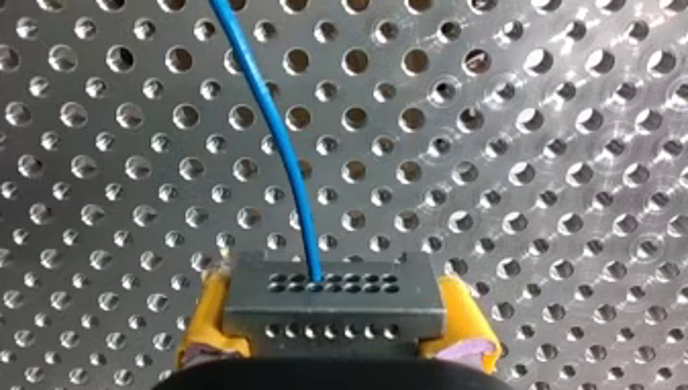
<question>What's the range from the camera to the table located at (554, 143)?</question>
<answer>About 22.2 centimetres</answer>
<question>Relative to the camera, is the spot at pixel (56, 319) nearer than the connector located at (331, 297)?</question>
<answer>Nope</answer>
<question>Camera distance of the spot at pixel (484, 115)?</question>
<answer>About 21.5 centimetres</answer>
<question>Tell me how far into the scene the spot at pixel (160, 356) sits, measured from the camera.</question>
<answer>About 26.3 centimetres</answer>
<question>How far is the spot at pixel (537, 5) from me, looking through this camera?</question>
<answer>About 20.4 centimetres</answer>
